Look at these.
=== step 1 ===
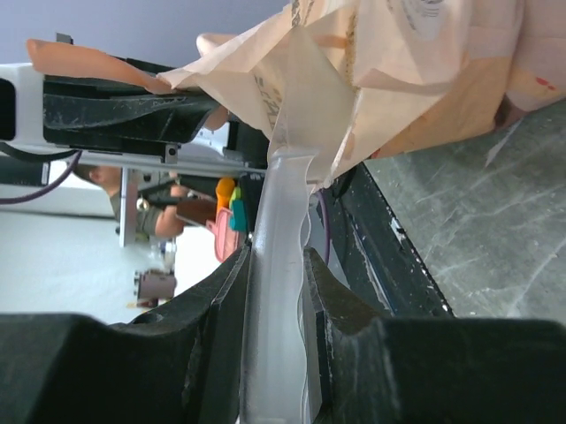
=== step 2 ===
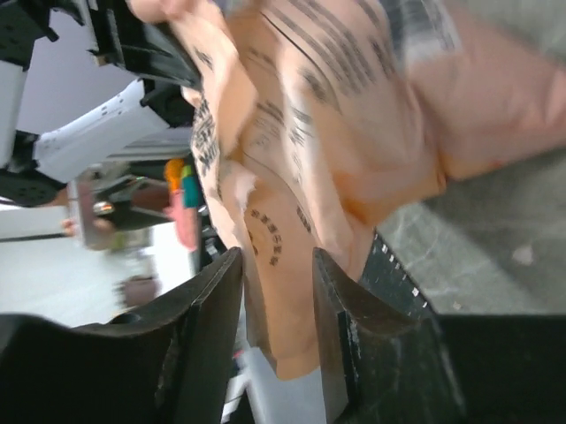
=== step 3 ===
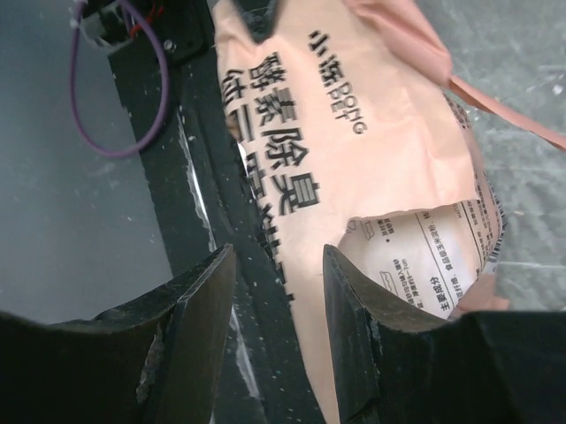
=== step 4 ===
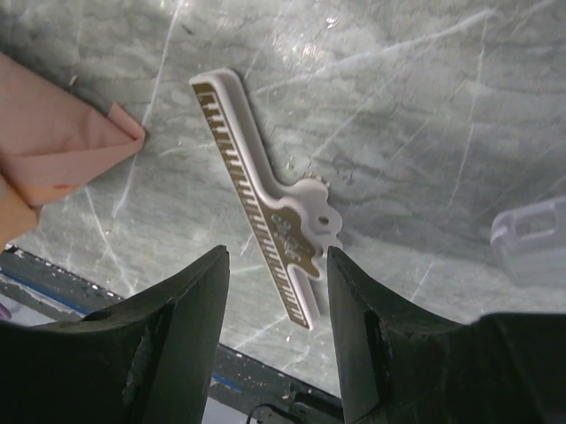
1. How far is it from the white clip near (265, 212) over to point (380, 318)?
92mm
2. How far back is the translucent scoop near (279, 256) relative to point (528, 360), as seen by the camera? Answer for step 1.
111mm
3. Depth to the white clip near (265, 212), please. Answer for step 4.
158mm
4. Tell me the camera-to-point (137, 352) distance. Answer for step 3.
58mm
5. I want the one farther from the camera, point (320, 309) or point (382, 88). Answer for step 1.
Point (382, 88)
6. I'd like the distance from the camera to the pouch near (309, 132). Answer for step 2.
144mm
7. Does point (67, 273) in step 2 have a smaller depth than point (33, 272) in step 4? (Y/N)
N
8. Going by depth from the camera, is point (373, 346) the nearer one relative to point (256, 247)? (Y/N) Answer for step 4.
Y
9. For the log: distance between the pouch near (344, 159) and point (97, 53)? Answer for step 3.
358mm
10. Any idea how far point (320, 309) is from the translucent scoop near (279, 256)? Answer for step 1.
62mm
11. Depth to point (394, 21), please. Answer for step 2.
144mm
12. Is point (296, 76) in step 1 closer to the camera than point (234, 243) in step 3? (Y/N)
Y
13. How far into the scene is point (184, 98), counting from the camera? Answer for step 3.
360mm
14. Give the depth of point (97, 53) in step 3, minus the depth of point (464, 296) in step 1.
116mm
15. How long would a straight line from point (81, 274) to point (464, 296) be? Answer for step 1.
3228mm
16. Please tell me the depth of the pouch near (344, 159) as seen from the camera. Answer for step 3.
184mm
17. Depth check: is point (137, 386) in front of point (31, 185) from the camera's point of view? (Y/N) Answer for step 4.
Y
